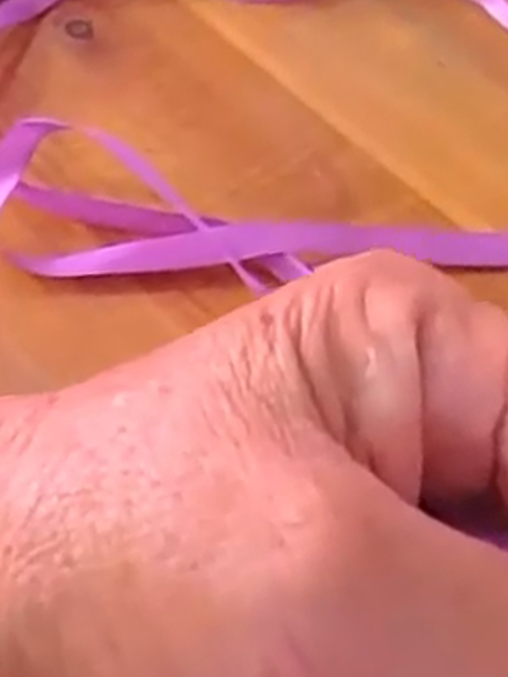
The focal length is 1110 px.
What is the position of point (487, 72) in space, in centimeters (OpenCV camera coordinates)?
(7.1, -8.1, 34.3)

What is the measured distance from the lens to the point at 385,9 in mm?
357

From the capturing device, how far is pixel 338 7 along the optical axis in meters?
0.358

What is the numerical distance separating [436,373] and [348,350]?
0.012 m

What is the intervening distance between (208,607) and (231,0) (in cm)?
26.6

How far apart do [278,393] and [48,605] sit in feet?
0.128

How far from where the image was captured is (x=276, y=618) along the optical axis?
12.8 cm

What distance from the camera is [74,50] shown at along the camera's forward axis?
1.100ft

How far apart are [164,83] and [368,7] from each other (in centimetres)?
7.6

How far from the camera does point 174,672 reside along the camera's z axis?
0.434ft

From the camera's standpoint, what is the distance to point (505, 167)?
1.058ft

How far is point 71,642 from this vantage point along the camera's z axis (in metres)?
0.138

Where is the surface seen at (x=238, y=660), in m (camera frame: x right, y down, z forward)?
(-0.002, 0.036, 0.130)

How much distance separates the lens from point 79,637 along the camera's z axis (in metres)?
0.137

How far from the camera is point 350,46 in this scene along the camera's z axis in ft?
1.144

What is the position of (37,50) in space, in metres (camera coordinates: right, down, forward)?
(-0.067, -0.089, 0.334)
